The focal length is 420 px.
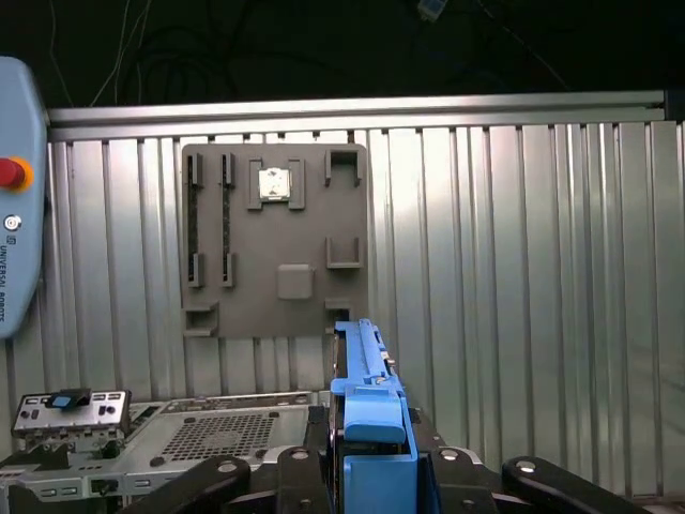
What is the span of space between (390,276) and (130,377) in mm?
321

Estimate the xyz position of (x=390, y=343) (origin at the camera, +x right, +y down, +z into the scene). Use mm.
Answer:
(56, 94, 495)

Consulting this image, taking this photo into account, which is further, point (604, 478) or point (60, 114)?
point (604, 478)

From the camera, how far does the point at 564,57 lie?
1342 millimetres

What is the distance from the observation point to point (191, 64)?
4.246ft

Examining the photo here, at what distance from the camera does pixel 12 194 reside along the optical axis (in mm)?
438

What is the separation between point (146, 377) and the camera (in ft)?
1.584

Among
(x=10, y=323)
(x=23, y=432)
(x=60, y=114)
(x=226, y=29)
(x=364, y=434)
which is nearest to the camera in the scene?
(x=364, y=434)

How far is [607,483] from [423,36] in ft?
4.166

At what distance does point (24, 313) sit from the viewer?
447 mm

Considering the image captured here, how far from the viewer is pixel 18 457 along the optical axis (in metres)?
0.346

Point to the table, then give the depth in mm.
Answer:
(535, 268), 502 mm

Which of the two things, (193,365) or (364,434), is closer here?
(364,434)

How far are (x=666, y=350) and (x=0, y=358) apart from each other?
30.76 inches

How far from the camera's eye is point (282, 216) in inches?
18.86

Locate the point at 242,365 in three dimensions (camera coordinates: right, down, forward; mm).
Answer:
(-115, 119, 486)

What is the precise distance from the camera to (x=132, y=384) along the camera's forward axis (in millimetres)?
483

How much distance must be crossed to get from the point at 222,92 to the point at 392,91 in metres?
0.527
